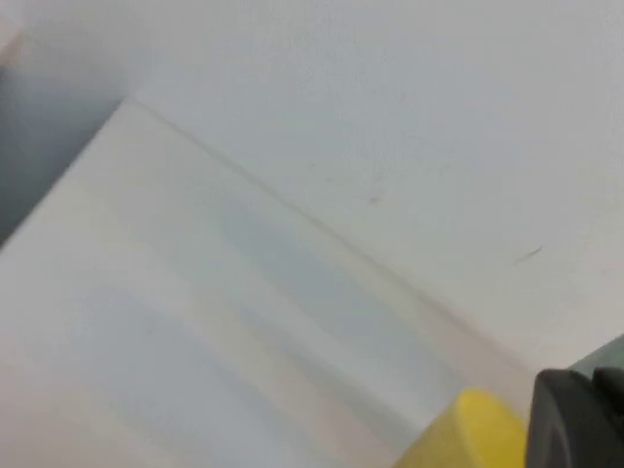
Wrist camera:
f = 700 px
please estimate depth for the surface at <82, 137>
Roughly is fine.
627 millimeters.

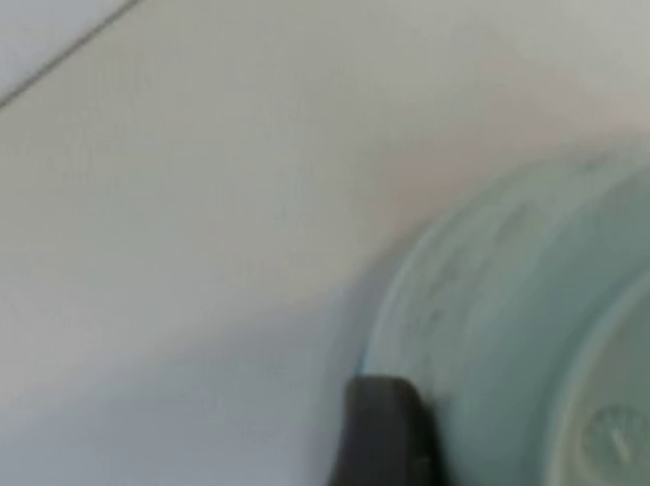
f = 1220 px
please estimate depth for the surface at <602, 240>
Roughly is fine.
97 millimeters.

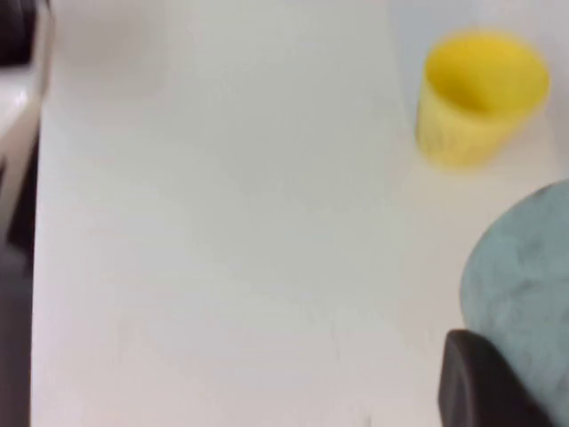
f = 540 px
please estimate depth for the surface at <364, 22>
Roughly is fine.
490 millimeters.

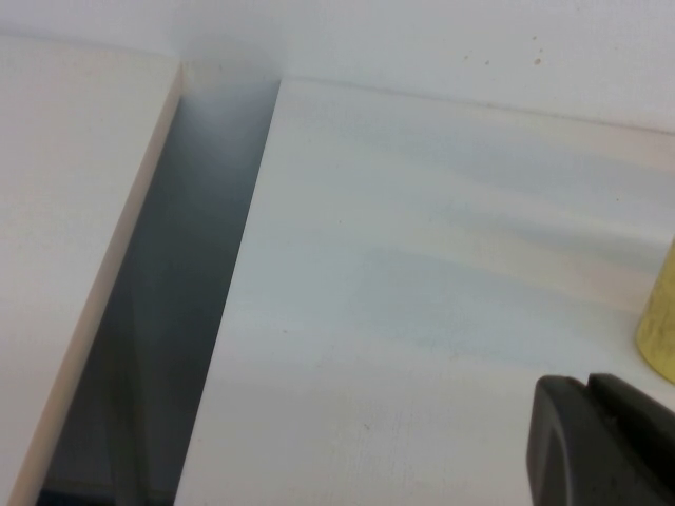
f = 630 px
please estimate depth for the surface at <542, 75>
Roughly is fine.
596 millimeters.

